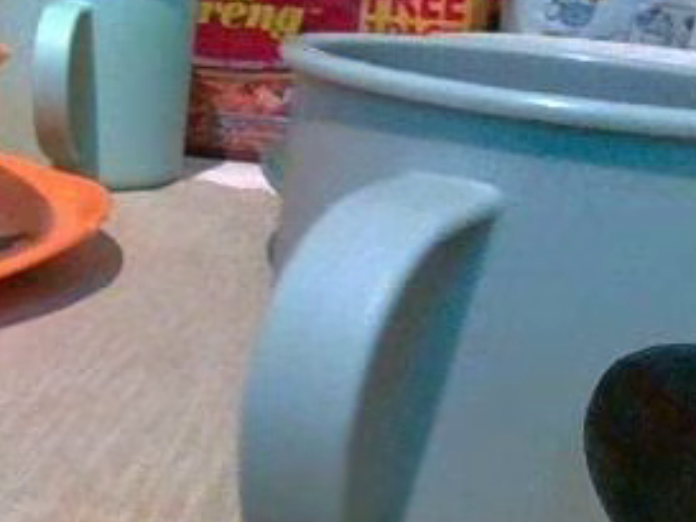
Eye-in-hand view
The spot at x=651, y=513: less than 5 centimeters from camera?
No.
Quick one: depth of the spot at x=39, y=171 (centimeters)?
About 33.0 centimeters.
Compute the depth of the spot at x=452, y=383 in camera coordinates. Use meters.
About 0.129 meters.
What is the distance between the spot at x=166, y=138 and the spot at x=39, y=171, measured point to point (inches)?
About 2.9 inches.
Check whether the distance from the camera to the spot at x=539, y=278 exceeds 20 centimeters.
No.
